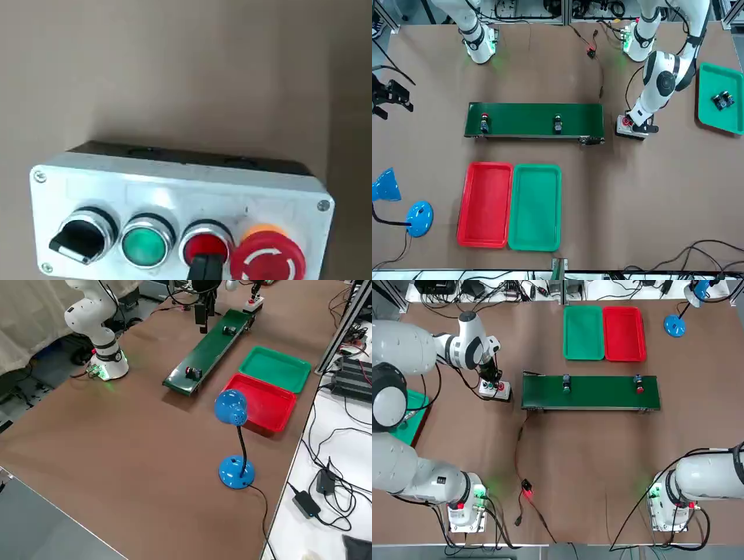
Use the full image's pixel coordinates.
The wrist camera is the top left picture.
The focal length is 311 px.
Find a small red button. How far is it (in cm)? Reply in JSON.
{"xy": [206, 244], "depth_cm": 16.4}
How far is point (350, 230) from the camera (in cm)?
24.6
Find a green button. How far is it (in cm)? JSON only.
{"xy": [143, 244], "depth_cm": 16.5}
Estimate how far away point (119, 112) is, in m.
0.223
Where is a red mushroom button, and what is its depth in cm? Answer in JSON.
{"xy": [268, 263], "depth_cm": 15.7}
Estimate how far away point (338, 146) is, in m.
0.228
